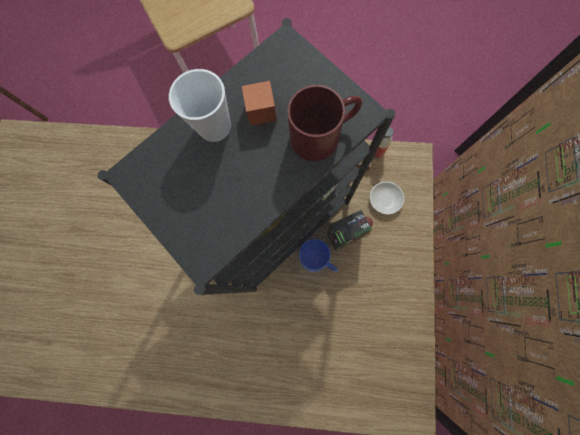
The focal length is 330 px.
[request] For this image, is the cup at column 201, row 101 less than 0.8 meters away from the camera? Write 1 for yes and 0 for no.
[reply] 1
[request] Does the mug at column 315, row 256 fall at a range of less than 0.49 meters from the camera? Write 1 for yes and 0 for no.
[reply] 0
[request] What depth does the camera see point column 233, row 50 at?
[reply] 1.960 meters
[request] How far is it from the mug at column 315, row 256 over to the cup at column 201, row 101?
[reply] 0.643 meters
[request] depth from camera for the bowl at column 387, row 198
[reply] 1.066 meters
